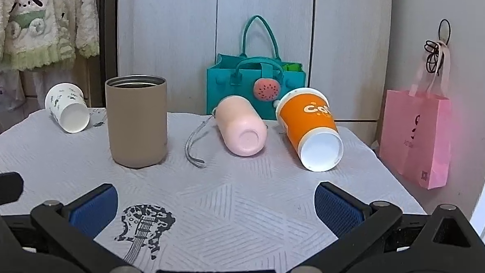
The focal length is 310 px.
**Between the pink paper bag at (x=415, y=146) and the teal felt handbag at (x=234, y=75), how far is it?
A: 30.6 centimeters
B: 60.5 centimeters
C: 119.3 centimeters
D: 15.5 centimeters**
B

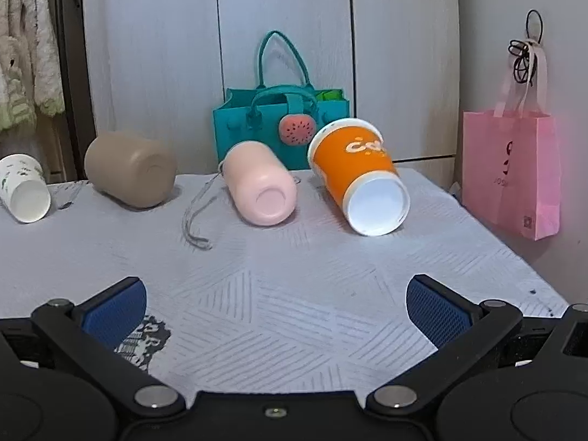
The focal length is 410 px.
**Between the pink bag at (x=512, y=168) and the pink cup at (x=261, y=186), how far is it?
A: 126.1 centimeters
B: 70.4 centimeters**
B

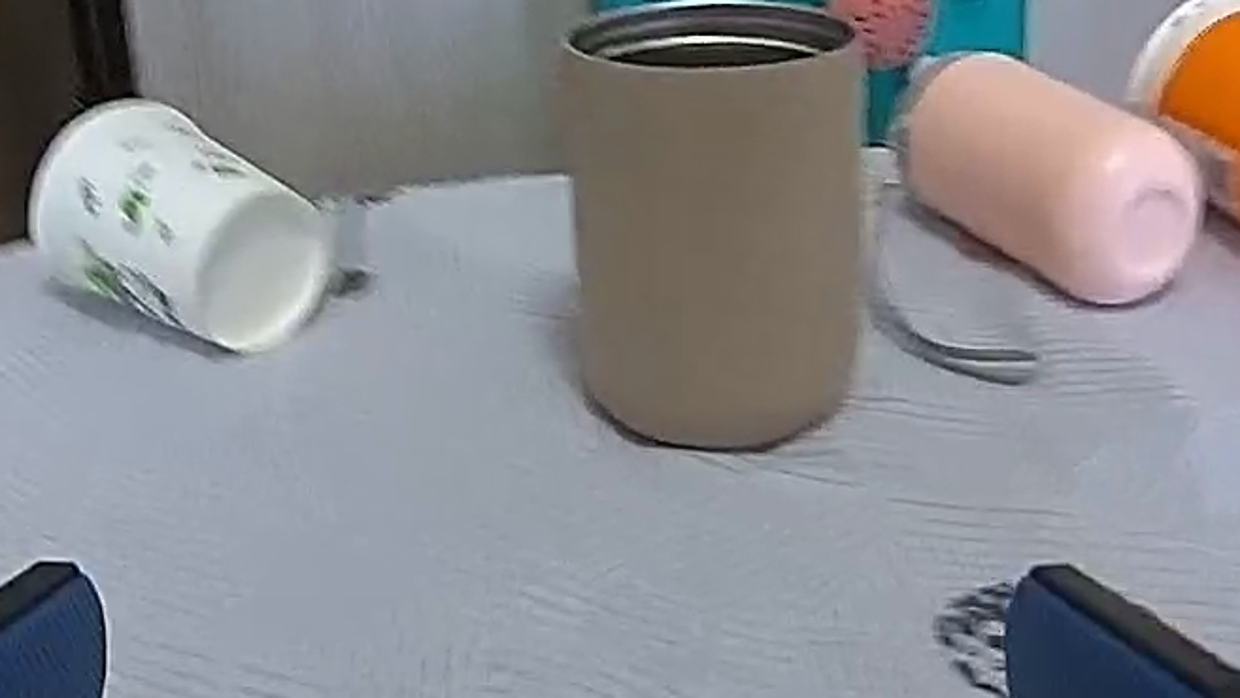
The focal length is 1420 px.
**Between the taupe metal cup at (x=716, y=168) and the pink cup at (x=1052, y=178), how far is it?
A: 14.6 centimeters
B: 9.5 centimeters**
A

